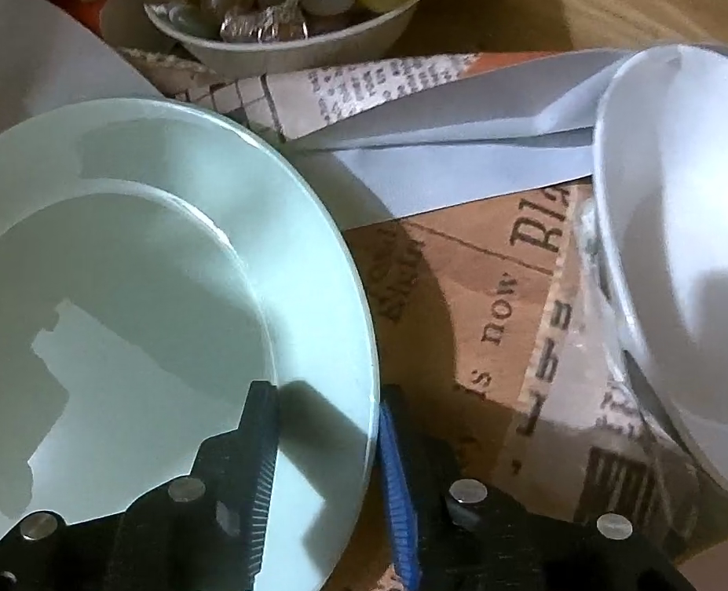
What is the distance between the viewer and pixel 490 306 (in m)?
0.13

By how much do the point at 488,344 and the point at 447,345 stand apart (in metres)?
0.01

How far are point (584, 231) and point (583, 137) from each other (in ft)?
0.10

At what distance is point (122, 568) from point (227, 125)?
10.8cm

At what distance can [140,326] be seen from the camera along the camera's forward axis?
0.14 m

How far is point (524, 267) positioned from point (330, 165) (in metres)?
0.06

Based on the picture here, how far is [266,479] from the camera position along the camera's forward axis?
0.09m

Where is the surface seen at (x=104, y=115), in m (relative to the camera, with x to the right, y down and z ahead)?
(-0.082, -0.058, 0.132)

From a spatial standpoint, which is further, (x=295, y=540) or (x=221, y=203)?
(x=221, y=203)

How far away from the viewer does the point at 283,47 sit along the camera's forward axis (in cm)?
11.3

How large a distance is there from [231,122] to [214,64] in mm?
20

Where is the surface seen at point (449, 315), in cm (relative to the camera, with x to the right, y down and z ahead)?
(2.3, 0.6, 13.0)

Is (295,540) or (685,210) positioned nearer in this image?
(295,540)

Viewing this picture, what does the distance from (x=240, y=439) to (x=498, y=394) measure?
6.7 cm

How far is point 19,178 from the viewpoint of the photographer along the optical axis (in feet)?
0.44

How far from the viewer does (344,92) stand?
122 millimetres

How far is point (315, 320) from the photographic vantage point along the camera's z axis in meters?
0.12

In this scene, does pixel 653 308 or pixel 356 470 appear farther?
pixel 653 308

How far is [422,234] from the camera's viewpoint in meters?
0.14

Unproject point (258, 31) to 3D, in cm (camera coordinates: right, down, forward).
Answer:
(-2.7, -7.1, 11.4)

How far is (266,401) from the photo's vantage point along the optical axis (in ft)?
0.36
